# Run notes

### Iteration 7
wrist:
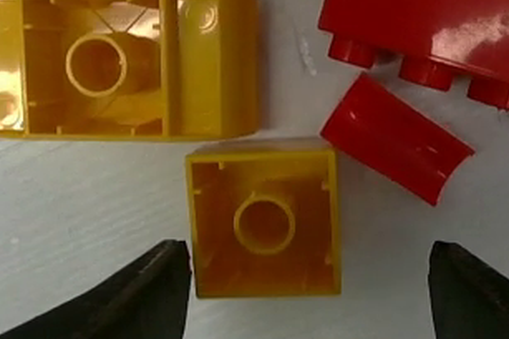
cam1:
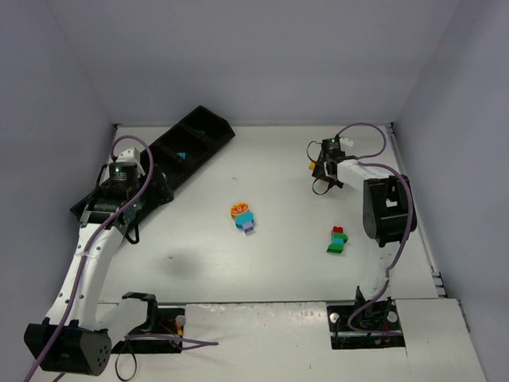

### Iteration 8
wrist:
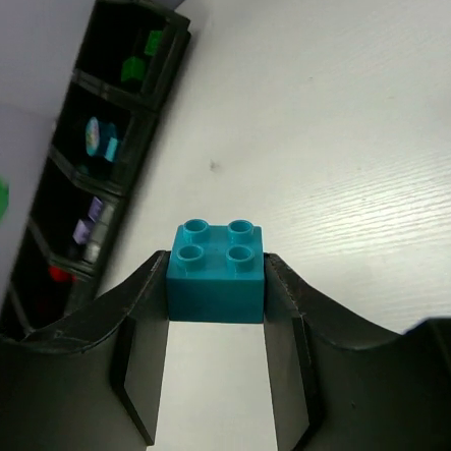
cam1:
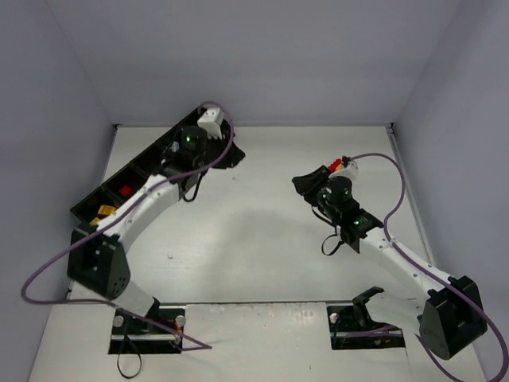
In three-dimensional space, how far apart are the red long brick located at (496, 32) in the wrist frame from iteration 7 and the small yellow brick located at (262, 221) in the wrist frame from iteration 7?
Roughly 6.1 centimetres.
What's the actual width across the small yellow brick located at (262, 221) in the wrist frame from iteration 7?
3.1 centimetres
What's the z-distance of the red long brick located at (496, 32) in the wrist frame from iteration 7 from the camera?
Maybe 11.9 centimetres.
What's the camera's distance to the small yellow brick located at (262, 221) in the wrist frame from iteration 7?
The camera is 14.1 centimetres from the small yellow brick located at (262, 221) in the wrist frame from iteration 7.
